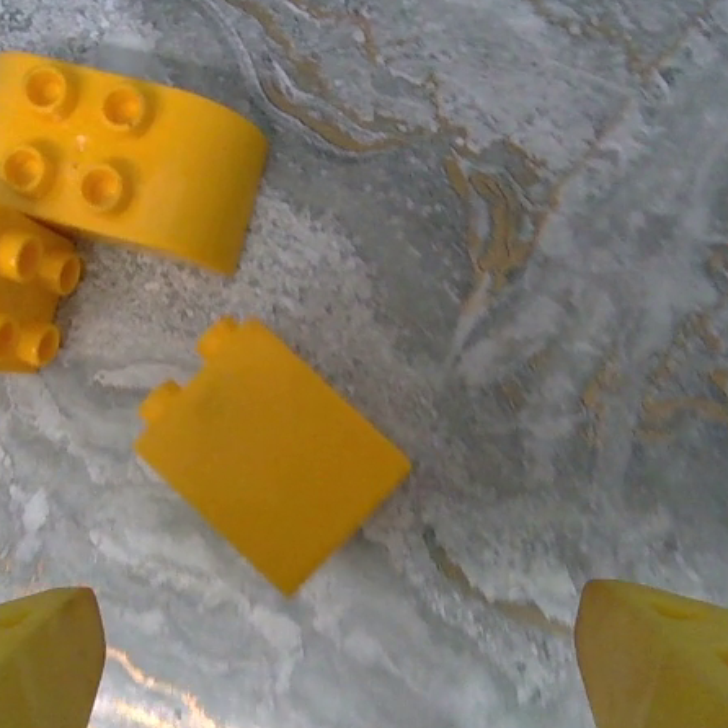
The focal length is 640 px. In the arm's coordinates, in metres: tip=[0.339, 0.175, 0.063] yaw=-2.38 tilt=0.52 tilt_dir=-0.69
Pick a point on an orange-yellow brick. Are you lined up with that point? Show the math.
Orange-yellow brick: pixel (260, 446)
Going straight down, the gripper lands at: (353, 553)
Error right in the picture ≈ -0.014 m
Error up in the picture ≈ 0.024 m
Picture right, in the arm's axes = (cos(yaw), sin(yaw)) = (cos(-2.38), sin(-2.38)) = (-0.724, -0.690)
Picture up, in the arm's axes = (-sin(yaw), cos(yaw)) = (0.690, -0.724)
Move = error right × picture right + error up × picture up = -0.014 × (-0.724, -0.690) + 0.024 × (0.690, -0.724) = (0.027, -0.008) m
Target = tip + move = (0.339, 0.175) + (0.027, -0.008) = (0.366, 0.167) m
Distance to move = √(0.027² + (-0.008)²) = 0.028 m
Lined up (within 0.02 m)? 0.028 ≥ 0.02, so no
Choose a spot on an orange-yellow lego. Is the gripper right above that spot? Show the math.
Orange-yellow lego: pixel (147, 165)
Going straight down, the gripper lands at: (353, 553)
Error right in the picture ≈ -0.038 m
Error up in the picture ≈ 0.079 m
Picture right, in the arm's axes = (cos(yaw), sin(yaw)) = (cos(-2.38), sin(-2.38)) = (-0.724, -0.690)
Picture up, in the arm's axes = (-sin(yaw), cos(yaw)) = (0.690, -0.724)
Move = error right × picture right + error up × picture up = -0.038 × (-0.724, -0.690) + 0.079 × (0.690, -0.724) = (0.082, -0.031) m
Target = tip + move = (0.339, 0.175) + (0.082, -0.031) = (0.421, 0.144) m
Distance to move = √(0.082² + (-0.031)²) = 0.088 m
Lined up (within 0.02 m)? 0.088 ≥ 0.02, so no
